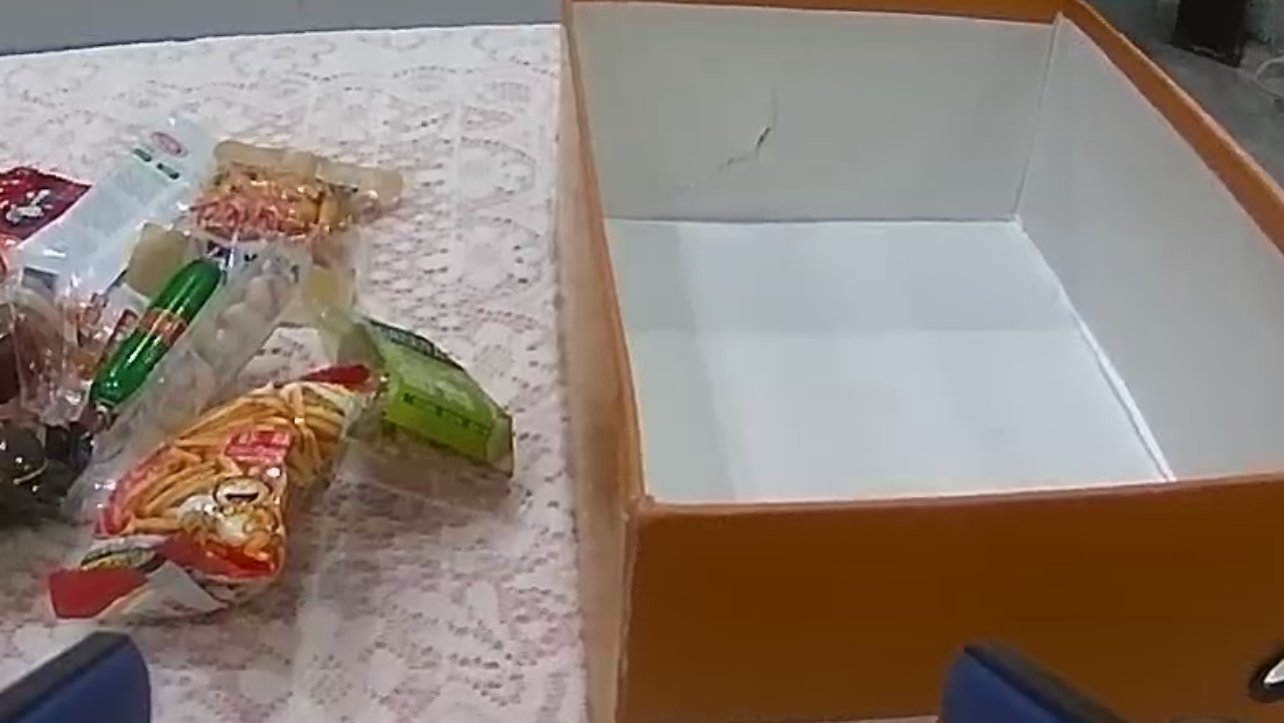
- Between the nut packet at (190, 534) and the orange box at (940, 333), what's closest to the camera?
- the nut packet
